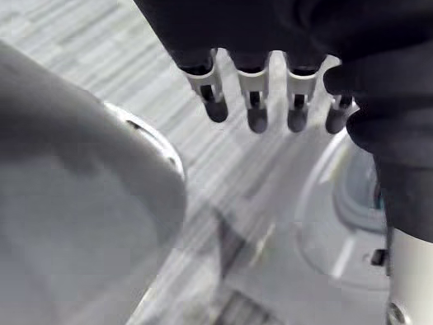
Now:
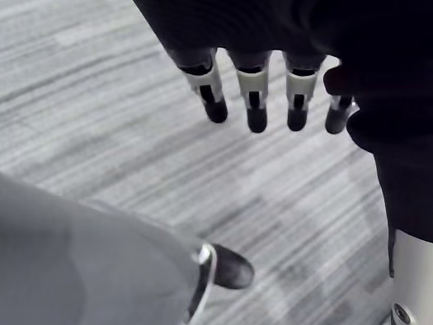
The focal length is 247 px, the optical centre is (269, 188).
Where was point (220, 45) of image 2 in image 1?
on the gripper
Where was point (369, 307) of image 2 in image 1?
[262, 220]
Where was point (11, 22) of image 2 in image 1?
out of view
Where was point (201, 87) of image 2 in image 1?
on the gripper
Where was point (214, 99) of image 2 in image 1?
on the gripper
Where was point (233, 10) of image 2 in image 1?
on the gripper
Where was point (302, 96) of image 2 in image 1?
on the gripper
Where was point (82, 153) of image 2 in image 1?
out of view
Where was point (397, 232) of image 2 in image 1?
on the gripper
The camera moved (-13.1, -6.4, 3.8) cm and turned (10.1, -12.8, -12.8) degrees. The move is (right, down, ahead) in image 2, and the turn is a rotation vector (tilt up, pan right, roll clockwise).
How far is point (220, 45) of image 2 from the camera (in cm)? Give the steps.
In image 1: it moves with the camera, so can't triangulate
Depth ≈ 7.8 cm
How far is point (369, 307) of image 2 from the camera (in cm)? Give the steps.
In image 1: (262, 220)
Lens distortion: small
With the camera's turn undone = (262, 220) rotated by (-10.1, 12.8, 12.8) degrees = (306, 270)
Shift in x = 306 - 369 = -63 px
Pixels from centre = 306 - 269 = 37 px
Depth = (focal length * move right - pixels from centre * move ahead) / shift = (247 * (-13.1) - 37 * 3.8) / (-63) = (-3235.7 - 140.6) / (-63) = -3376.3 / (-63) = 53.6 cm
